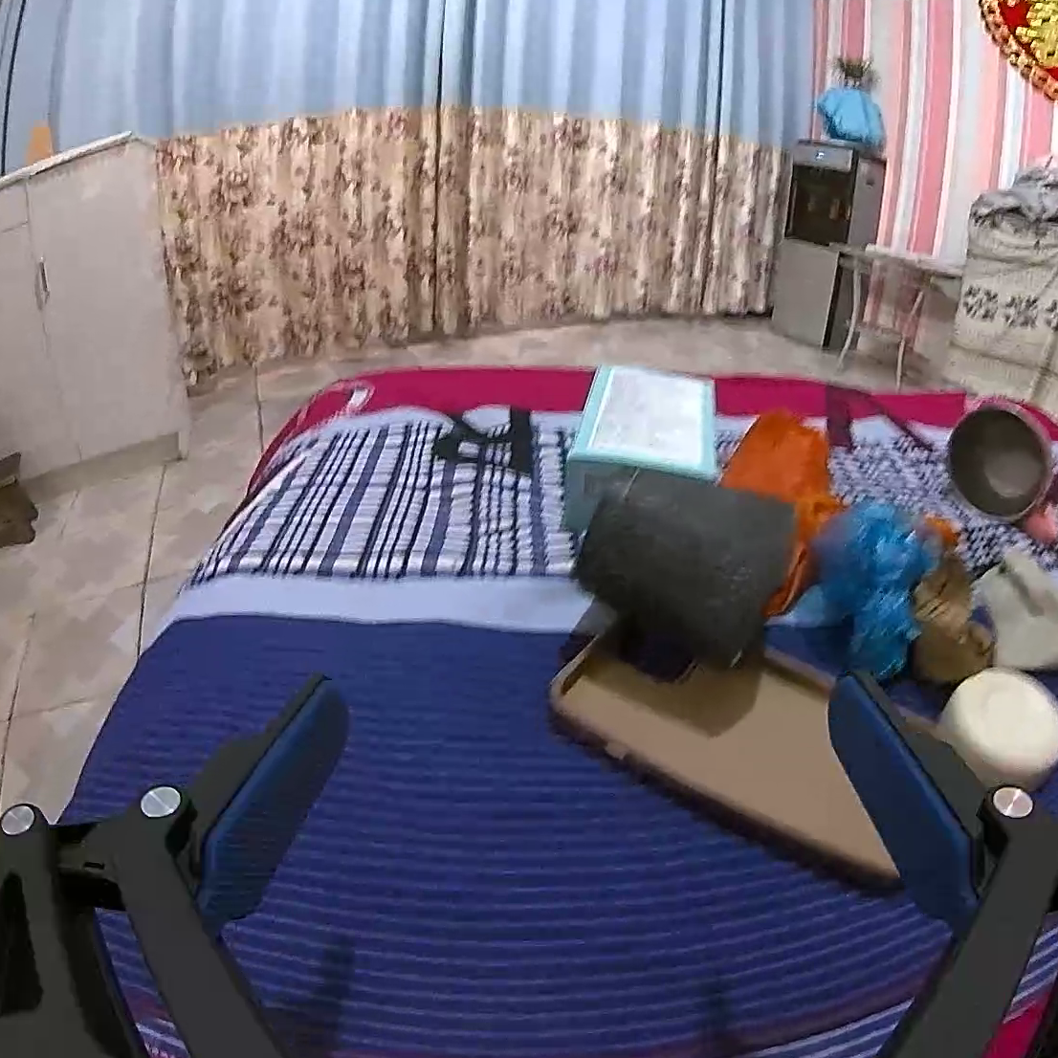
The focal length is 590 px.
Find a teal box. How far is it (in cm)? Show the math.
Position in the image: (648, 432)
Opposite edges: (571, 448), (715, 453)
Apparent size = sqrt((715 - 571)**2 + (453 - 448)**2) = 144 px
Real size ~ 7.2 cm
Depth = focal length * real size / apparent size = 590 * 7.2 / 144 = 29.5 cm
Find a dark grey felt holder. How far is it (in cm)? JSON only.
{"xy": [691, 576], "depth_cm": 20.2}
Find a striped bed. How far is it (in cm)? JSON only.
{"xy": [442, 825], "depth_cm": 16.4}
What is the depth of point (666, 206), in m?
2.437
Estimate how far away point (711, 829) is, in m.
0.170
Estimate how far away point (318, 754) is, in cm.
9.0
